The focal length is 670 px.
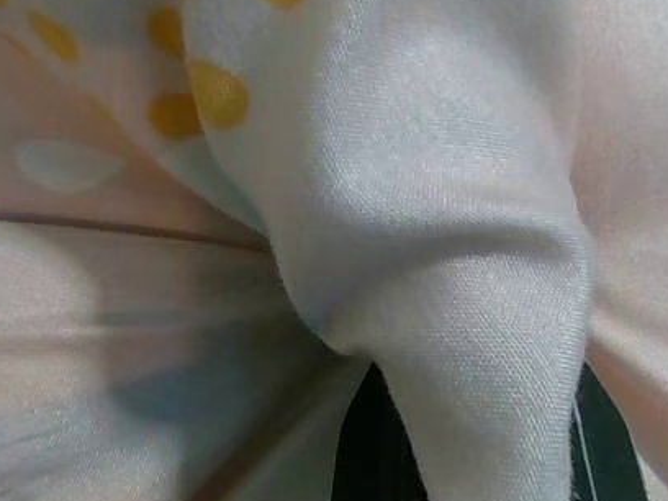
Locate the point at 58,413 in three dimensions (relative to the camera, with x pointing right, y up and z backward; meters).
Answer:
(-0.033, -0.019, -0.084)

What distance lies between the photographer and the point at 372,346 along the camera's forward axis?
67 millimetres

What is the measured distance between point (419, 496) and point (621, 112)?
59 mm

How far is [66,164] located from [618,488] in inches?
3.00

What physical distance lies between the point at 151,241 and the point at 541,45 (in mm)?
56

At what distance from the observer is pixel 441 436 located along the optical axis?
0.064 meters

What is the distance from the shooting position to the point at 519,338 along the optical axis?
60mm

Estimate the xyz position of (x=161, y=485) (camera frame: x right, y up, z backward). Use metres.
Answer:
(-0.022, -0.029, -0.088)

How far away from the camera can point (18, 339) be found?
8.3 cm

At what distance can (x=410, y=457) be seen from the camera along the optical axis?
73 millimetres

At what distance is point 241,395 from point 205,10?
0.166 ft

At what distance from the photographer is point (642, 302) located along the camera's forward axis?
96mm

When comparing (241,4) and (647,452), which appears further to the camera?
(647,452)

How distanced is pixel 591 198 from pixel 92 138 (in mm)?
70

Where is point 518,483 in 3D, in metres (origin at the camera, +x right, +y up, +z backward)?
(0.016, -0.021, -0.060)

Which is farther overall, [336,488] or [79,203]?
[79,203]

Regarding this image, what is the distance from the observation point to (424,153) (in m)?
0.059

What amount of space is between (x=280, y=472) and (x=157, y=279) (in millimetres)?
30

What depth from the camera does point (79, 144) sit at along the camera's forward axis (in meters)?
0.089

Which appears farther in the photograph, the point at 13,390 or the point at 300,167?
the point at 13,390

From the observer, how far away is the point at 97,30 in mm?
76
